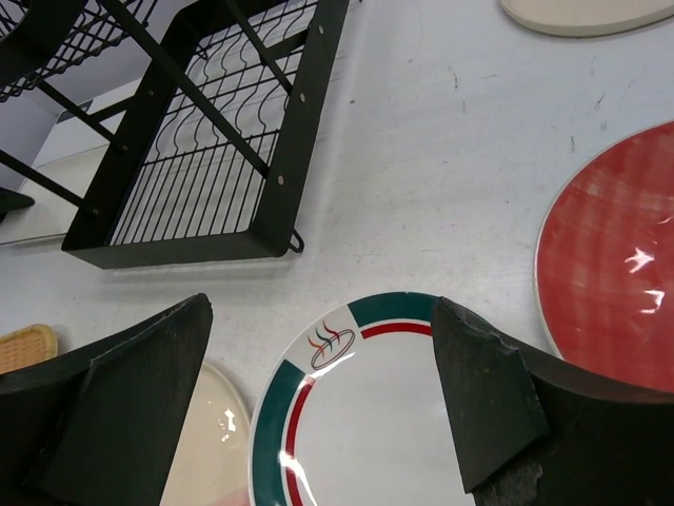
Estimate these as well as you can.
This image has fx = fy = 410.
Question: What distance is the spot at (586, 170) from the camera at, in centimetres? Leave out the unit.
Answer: 26.6

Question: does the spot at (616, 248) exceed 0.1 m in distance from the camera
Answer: yes

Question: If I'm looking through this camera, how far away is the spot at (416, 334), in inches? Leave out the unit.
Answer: 11.5

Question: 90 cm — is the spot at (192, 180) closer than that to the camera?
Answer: yes

